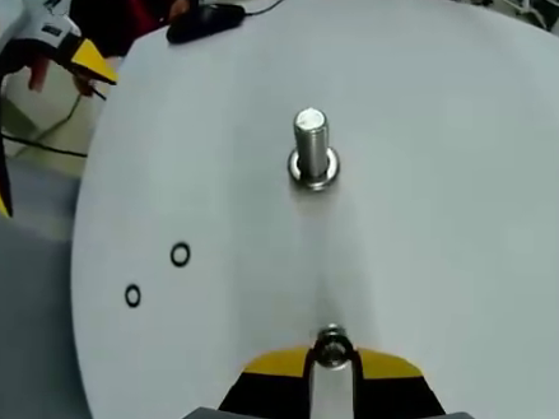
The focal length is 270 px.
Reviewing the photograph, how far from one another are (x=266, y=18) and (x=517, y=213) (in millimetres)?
360

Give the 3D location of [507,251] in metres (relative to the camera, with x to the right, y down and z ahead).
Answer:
(0.174, 0.029, 0.152)

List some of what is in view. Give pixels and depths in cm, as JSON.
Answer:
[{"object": "small washer", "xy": [334, 344], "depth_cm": 11.8}, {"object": "black mouse", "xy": [206, 18], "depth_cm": 27.7}, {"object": "large upright bolt", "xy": [312, 150], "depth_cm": 15.2}]

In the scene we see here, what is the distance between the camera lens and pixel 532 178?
0.167 m

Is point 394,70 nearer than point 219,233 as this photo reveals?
No

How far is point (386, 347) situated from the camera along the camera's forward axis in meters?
0.148

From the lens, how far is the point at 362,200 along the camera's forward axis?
0.186 meters

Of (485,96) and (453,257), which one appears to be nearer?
(453,257)

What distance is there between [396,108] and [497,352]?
0.218 m

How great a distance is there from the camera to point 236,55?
0.268 m

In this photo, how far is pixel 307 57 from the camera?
0.817 feet

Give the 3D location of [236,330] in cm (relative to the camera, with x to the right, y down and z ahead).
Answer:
(-3.1, 8.0, 16.8)

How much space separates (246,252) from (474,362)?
0.601 ft

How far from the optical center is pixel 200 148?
0.226 metres

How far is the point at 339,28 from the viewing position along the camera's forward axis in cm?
26.5

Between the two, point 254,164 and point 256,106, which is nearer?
point 254,164

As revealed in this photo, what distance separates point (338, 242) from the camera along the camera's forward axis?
17.8 centimetres

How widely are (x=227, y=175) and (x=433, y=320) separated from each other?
186 millimetres
